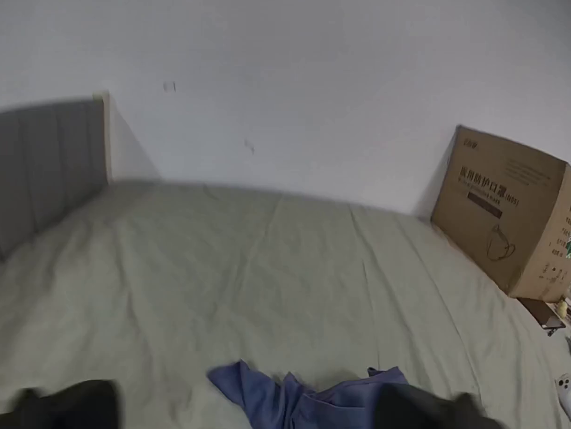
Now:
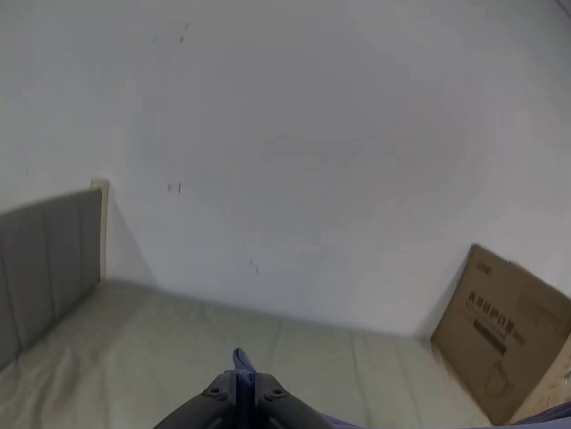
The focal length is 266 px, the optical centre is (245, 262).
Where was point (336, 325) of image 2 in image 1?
[334, 200]
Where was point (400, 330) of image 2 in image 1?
[399, 209]
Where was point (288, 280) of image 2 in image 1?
[283, 157]
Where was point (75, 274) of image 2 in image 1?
[84, 169]
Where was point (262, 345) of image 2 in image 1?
[263, 208]
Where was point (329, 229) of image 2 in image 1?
[315, 106]
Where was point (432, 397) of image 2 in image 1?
[435, 254]
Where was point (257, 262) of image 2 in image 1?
[252, 143]
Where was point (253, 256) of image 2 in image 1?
[247, 137]
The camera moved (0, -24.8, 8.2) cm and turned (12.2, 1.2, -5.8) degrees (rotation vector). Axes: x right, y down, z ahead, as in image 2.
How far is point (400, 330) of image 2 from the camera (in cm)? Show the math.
Match in image 1: (399, 209)
Lens distortion: too large to triangulate
Depth by eye ≈ 104.0 cm
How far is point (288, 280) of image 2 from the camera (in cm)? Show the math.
Match in image 1: (283, 157)
Lens distortion: too large to triangulate
Depth by eye ≈ 98.3 cm
